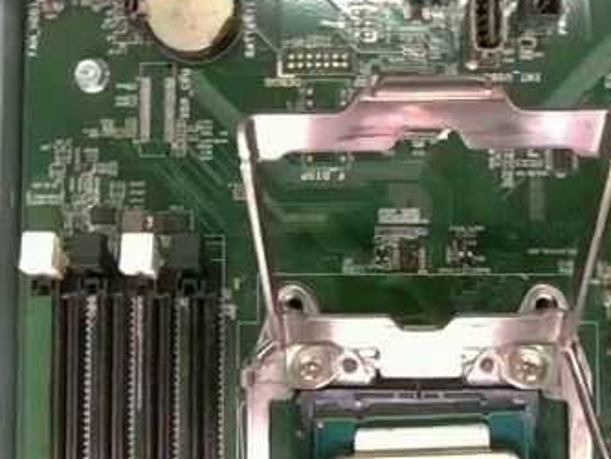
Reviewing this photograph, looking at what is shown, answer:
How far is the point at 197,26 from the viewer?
0.161 m

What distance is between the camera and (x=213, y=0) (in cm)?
16.0

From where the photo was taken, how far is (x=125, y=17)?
0.553 ft

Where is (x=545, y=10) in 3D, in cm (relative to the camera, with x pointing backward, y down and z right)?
(-15.2, -4.8, 5.2)

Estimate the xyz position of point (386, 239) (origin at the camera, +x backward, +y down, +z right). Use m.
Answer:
(-0.162, 0.002, 0.018)

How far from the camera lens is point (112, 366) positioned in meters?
0.166

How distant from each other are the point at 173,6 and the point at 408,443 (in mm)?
107

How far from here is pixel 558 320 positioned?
0.502ft

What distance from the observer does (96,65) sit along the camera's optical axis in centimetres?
16.8

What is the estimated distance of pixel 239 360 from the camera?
166 mm

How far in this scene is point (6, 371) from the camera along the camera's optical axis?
168mm

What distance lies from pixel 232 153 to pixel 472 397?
0.075 meters

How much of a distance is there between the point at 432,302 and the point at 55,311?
0.271ft

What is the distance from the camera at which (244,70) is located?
166mm

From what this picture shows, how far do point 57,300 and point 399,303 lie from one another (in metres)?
0.075

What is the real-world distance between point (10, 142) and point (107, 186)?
0.024m

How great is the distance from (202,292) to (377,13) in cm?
7.3

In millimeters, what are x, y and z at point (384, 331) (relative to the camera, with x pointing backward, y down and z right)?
(-153, 21, 17)
